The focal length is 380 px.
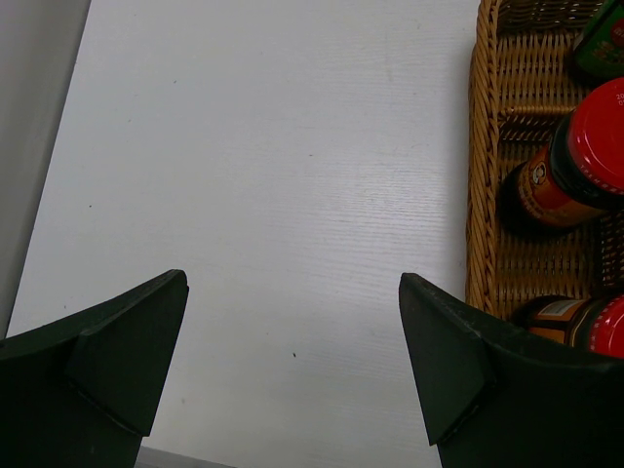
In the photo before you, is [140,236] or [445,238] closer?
[445,238]

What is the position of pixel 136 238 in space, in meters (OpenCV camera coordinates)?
(-0.175, 0.001, 0.399)

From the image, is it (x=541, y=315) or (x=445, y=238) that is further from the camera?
(x=445, y=238)

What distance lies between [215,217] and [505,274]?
0.270 metres

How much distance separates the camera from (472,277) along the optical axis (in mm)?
276

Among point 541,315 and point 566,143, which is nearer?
point 566,143

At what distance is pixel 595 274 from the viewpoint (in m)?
0.305

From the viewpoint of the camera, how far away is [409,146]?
0.361 metres

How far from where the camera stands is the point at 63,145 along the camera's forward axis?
1.448ft

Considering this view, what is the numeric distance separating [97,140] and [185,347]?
0.257m

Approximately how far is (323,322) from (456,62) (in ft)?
0.914

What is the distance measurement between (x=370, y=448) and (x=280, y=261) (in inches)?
7.05

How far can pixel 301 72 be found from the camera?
1.301ft

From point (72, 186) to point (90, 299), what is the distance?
0.132 meters

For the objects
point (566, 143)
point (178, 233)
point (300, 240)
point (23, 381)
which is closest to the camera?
point (23, 381)

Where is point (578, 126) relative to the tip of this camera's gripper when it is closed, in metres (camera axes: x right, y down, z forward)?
(0.150, -0.076, 0.051)

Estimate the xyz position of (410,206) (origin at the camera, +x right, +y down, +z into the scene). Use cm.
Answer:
(9.7, -2.9, 35.0)

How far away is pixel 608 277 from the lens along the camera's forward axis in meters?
0.293

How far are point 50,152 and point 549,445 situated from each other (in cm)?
54.3

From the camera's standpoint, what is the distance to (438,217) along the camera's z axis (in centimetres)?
34.3

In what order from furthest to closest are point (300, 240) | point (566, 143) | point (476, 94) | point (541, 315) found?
point (300, 240), point (476, 94), point (541, 315), point (566, 143)

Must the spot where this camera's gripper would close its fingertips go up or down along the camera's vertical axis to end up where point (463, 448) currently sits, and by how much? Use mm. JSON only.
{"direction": "down", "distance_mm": 32}

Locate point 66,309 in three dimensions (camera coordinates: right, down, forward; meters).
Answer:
(-0.251, 0.076, 0.401)

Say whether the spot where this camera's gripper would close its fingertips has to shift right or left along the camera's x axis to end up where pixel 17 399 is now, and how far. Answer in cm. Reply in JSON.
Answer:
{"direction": "left", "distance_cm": 4.4}

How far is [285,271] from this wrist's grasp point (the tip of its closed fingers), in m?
0.212

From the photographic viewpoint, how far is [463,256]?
1.092 ft

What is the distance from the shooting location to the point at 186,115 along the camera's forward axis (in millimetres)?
414
